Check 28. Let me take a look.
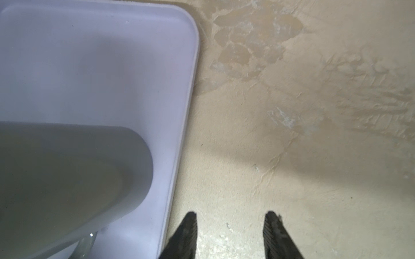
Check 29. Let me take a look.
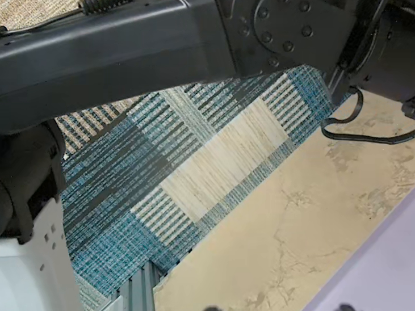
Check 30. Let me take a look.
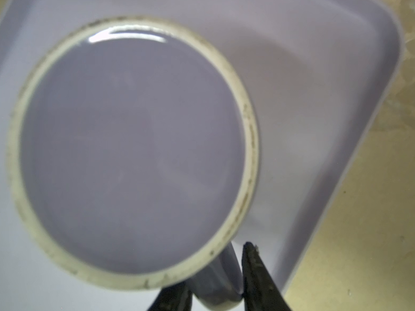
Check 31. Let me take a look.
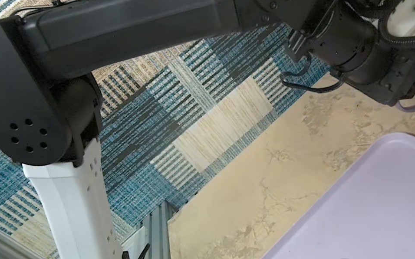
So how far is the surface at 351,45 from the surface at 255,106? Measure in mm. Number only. 506
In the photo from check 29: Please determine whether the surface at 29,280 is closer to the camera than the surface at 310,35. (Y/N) N.
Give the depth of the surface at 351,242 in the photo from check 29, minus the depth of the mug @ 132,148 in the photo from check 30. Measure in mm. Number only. 413
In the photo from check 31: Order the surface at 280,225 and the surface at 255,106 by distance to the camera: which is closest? surface at 280,225
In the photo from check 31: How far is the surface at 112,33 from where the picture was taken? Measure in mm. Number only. 265
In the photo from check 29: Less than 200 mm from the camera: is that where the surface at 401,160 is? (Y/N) N.
